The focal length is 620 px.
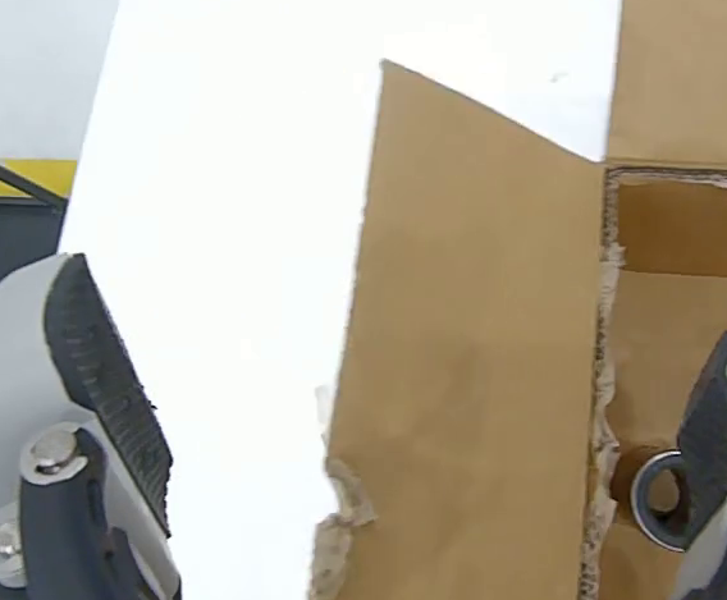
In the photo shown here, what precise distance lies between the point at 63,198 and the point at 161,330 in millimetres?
869

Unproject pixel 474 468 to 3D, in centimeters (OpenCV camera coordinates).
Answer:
(3.8, 5.8, 21.0)

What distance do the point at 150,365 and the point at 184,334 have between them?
0.115 feet

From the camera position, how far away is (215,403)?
45.1 cm

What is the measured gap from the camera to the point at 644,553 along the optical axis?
0.37 m

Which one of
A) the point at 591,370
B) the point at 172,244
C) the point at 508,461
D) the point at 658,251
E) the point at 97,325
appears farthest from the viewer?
the point at 172,244

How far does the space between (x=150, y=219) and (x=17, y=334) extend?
42.1 cm

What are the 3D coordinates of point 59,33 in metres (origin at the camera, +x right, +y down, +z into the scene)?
(-0.678, -0.593, 1.354)

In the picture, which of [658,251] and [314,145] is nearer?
[658,251]

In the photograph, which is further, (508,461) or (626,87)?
(626,87)

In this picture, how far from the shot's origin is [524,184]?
0.24 meters

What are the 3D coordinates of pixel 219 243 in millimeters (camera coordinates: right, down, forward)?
(-111, -43, 477)

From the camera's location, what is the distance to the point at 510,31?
463 millimetres

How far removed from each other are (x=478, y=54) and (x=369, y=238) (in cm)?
33.1

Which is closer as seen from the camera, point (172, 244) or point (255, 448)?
point (255, 448)

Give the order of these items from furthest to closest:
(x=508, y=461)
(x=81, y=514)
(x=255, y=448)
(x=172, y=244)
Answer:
1. (x=172, y=244)
2. (x=255, y=448)
3. (x=508, y=461)
4. (x=81, y=514)

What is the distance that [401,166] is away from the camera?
0.20 meters

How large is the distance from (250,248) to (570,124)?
254 mm

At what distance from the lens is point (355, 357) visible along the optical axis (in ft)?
0.62

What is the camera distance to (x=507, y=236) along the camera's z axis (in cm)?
22.9

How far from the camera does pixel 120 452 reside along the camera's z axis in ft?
0.31

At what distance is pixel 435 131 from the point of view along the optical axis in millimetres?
213

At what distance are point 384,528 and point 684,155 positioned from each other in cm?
19.6
